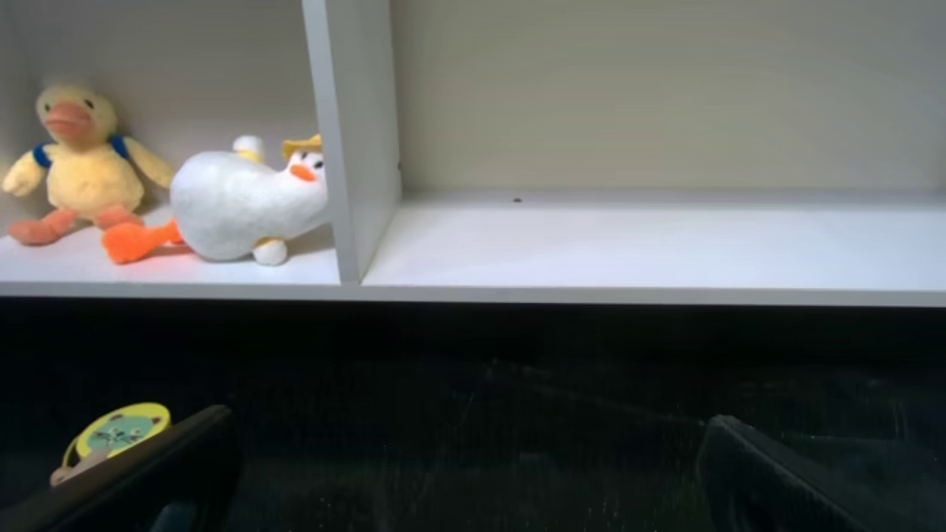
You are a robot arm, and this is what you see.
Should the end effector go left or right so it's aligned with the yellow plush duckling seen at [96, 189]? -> Left
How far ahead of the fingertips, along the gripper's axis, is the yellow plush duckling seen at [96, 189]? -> Approximately 0.298m
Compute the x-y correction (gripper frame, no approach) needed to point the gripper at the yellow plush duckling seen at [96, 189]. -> Left 0.312m, down 0.054m
